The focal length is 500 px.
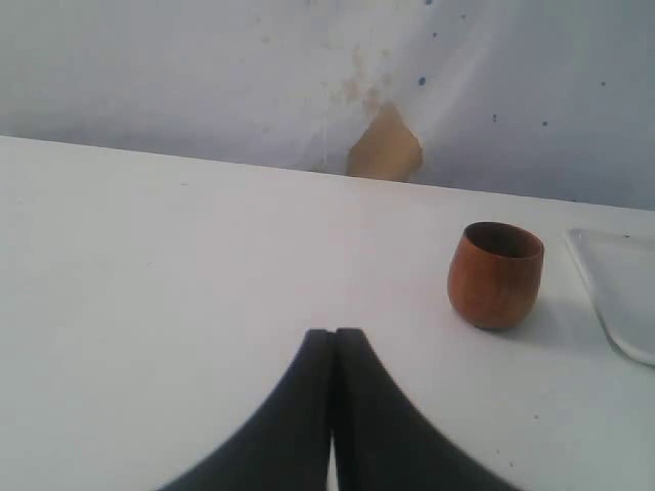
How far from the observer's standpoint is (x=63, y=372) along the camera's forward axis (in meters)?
0.360

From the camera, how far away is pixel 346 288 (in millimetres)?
481

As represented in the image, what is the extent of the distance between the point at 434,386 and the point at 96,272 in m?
0.317

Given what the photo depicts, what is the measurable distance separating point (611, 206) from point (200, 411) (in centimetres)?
69.8

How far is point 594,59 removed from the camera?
646mm

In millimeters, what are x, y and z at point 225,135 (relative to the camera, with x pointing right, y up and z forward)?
(-150, 131, 757)

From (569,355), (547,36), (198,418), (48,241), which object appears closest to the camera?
(198,418)

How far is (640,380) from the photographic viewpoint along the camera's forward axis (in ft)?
1.318

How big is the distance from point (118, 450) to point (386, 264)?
30.5 cm

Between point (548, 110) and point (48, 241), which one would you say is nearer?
point (48, 241)

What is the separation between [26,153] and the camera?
0.710 meters

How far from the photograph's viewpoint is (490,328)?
442 millimetres

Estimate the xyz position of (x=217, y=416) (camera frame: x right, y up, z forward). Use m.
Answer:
(-0.072, -0.129, 0.336)

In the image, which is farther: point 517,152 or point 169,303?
point 517,152

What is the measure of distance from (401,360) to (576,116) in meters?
0.473

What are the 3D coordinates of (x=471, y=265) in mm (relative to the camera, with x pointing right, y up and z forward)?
(120, -35, 416)

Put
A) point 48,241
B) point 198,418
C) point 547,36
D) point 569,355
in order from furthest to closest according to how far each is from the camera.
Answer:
point 547,36 > point 48,241 > point 569,355 > point 198,418

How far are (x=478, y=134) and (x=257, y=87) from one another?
12.56 inches

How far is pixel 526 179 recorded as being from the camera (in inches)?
29.25

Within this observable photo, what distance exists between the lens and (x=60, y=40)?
2.316ft

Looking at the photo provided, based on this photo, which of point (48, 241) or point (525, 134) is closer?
point (48, 241)

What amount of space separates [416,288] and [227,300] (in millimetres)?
180

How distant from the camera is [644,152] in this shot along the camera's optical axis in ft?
2.310
